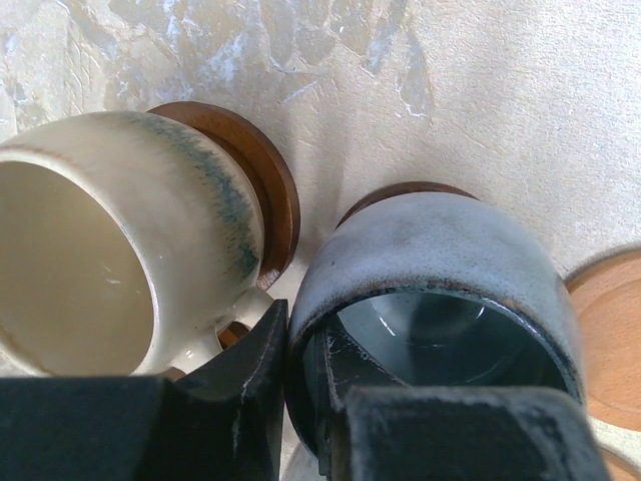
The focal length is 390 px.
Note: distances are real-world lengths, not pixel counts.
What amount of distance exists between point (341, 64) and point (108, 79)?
0.12 meters

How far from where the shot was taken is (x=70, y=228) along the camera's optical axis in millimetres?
156

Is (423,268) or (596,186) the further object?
(596,186)

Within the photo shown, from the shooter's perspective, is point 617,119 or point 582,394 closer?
point 582,394

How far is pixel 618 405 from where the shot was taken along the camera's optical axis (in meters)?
0.18

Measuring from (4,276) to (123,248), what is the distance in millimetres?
45

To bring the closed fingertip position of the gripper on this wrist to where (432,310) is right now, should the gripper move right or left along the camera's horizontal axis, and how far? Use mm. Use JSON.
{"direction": "right", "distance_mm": 58}

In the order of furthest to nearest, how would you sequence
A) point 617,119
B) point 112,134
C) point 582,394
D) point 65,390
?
point 617,119
point 112,134
point 582,394
point 65,390

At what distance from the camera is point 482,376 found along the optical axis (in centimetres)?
16.3

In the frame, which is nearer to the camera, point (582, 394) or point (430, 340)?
point (582, 394)

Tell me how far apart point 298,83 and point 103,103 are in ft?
0.37

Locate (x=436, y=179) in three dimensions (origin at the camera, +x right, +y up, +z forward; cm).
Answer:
(4.9, 2.9, 17.4)

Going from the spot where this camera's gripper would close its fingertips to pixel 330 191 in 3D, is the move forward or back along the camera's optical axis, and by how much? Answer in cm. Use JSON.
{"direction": "forward", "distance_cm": 4.1}

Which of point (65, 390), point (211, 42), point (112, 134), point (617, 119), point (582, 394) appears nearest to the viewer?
point (65, 390)

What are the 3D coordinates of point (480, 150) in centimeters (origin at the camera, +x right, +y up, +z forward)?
(6.6, 4.0, 16.5)

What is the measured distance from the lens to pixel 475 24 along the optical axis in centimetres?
15.1

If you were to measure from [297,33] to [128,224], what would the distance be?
0.12 metres

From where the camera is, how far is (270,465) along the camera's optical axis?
3.00 inches

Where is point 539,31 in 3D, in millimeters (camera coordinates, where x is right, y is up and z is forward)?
(81, 81, 146)

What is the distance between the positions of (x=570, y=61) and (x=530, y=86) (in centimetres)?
1.5

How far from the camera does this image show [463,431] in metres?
0.03

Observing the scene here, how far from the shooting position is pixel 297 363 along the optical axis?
0.368ft

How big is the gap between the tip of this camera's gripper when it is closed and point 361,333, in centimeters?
3.5

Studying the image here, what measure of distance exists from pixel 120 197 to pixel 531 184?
0.16 m

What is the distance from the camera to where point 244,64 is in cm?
18.1

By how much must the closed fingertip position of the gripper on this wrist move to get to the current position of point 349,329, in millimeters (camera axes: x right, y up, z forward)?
(18, -11, 15)

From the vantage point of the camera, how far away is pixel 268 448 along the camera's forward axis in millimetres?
70
